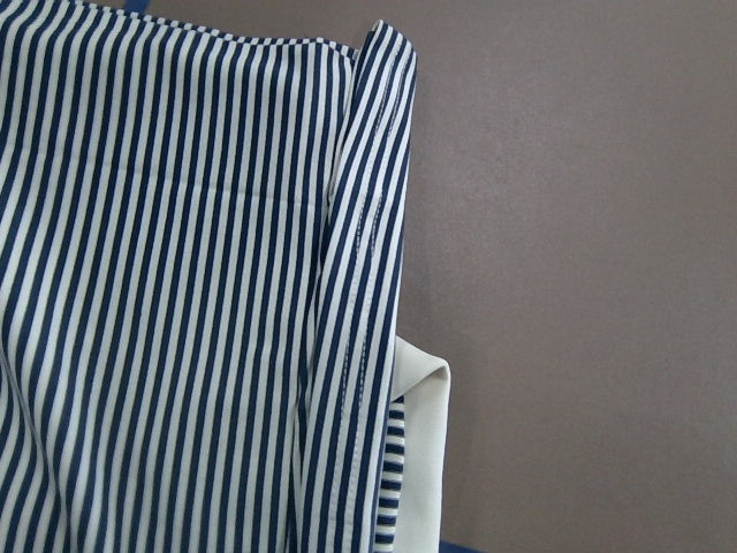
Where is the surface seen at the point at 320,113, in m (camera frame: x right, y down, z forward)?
(-0.022, -0.070, 0.233)

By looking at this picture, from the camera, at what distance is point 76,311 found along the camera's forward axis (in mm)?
203

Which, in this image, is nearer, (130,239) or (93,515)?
(93,515)

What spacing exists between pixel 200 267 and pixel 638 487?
0.21 meters

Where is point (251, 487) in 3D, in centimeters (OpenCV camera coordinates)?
(-4.4, 7.9, 19.7)

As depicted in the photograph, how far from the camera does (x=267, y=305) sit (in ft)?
0.70

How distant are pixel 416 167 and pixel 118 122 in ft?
0.43

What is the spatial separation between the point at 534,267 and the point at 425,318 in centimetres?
5.9

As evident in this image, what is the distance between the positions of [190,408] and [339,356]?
59 millimetres

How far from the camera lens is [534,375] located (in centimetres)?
23.6

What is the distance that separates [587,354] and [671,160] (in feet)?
0.38

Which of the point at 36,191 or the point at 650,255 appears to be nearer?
the point at 36,191

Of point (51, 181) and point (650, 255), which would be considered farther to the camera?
point (650, 255)

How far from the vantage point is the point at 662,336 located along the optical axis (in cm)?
25.1

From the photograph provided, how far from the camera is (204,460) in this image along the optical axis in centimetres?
19.6

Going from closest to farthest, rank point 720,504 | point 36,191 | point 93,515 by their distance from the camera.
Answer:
point 93,515 < point 36,191 < point 720,504

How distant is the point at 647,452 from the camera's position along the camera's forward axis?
9.31 inches

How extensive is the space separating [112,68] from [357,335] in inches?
6.07

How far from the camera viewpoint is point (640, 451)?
23.6 cm

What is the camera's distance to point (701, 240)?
268 millimetres

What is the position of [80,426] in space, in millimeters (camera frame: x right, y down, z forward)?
(-105, 55, 192)

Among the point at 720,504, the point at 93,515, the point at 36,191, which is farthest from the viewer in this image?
the point at 720,504

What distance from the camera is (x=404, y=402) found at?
20.9 centimetres
